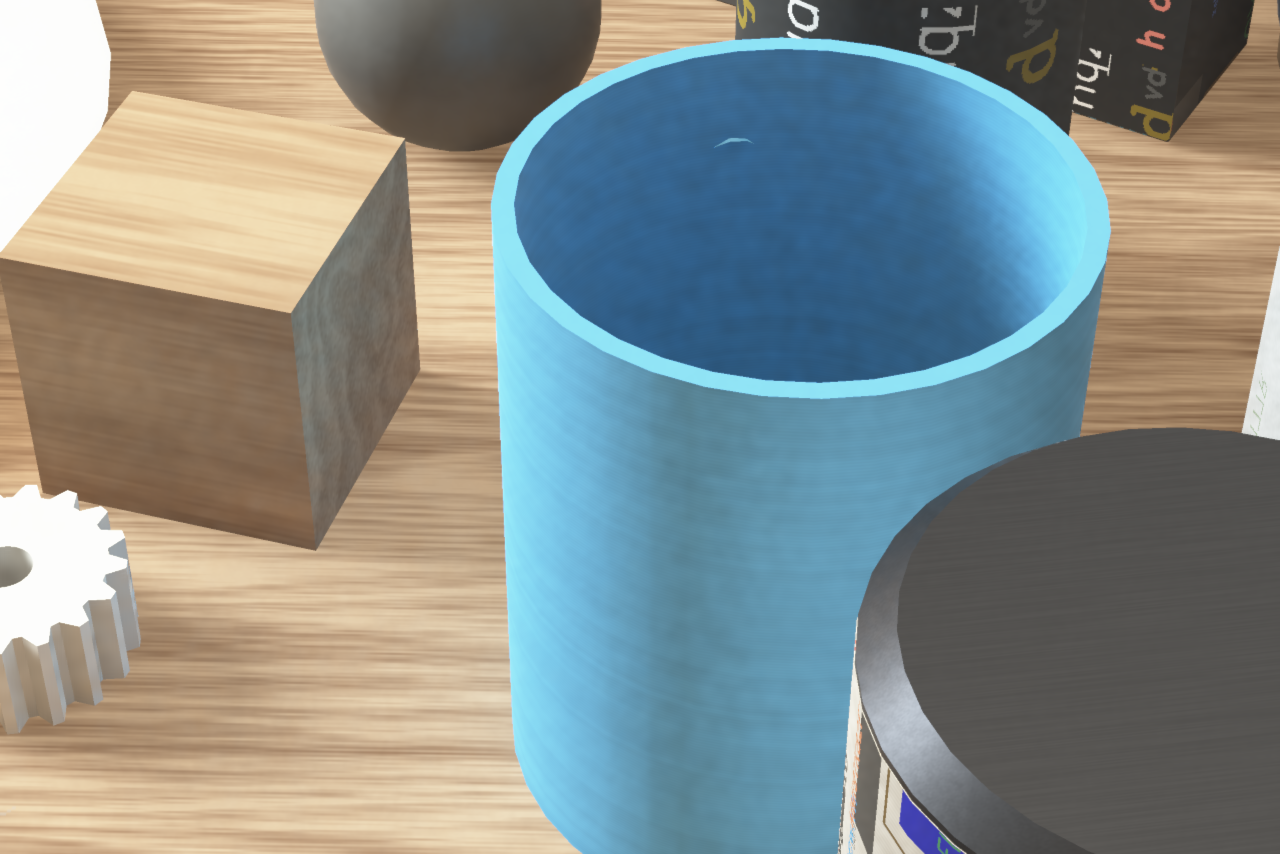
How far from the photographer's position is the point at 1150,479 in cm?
28.0

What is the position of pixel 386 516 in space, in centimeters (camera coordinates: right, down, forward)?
(-4.3, 1.5, 43.8)

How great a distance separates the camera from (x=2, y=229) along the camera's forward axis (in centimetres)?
47.5

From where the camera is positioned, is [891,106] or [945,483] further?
[891,106]

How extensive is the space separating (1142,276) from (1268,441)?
0.21 m

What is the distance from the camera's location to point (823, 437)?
31.2cm

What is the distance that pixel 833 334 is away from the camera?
40.0 cm

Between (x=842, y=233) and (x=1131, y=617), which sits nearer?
(x=1131, y=617)

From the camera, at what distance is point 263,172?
1.402 ft

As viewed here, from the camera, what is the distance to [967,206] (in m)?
0.37

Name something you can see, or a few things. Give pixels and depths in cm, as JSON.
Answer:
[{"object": "mug", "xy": [745, 489], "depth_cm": 31.9}]

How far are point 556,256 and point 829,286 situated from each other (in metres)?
0.05

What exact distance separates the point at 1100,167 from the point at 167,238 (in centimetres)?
20.0

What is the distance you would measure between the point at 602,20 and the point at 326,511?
0.17 m

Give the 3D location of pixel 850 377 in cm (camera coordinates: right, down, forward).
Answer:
(3.3, -0.8, 40.5)

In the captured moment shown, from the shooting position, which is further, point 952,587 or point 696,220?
point 696,220

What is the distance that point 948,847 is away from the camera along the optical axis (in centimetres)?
24.8

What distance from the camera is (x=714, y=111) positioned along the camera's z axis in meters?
0.37
